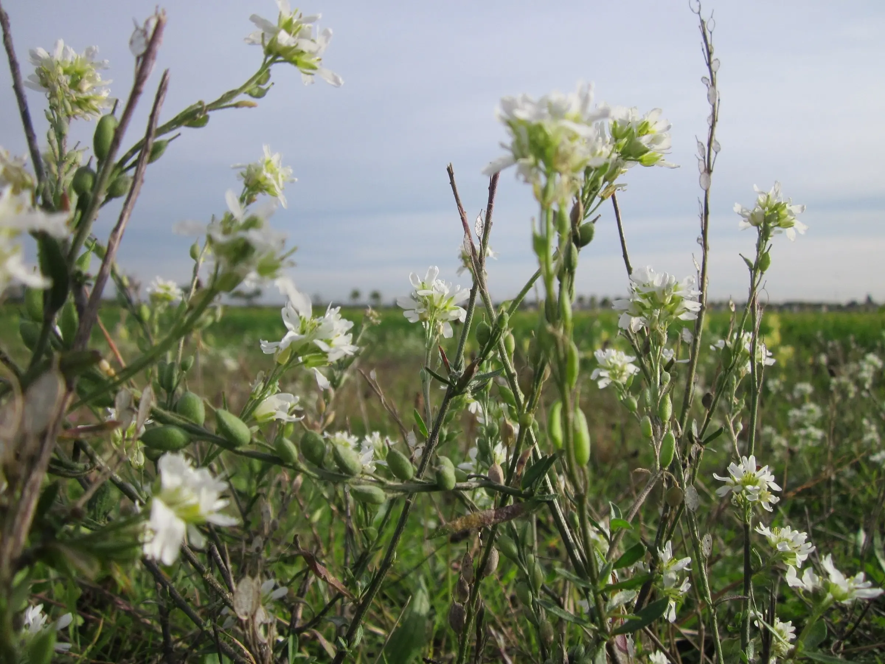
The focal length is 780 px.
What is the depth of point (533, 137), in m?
0.094
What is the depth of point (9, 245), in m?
0.083
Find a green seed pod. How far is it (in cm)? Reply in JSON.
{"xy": [580, 438], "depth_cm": 10.2}
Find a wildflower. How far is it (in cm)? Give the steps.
Position in the image: (553, 141)
Edge pixels: (487, 175), (609, 113)
Size in pixels = √((609 - 487)² + (175 - 113)²) = 137 px
Physical size ≈ 1.6 cm
Depth = focal length × physical size / size in pixels = 780 × 1.6 / 137 = 9.1 cm
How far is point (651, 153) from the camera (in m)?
0.137
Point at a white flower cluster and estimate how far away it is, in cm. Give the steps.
Position in the image: (182, 507)
Edge pixels: (163, 563), (197, 468)
Size in pixels = √((197 - 163)² + (563 - 468)²) = 101 px
Physical size ≈ 1.2 cm
Depth = focal length × physical size / size in pixels = 780 × 1.2 / 101 = 9.3 cm
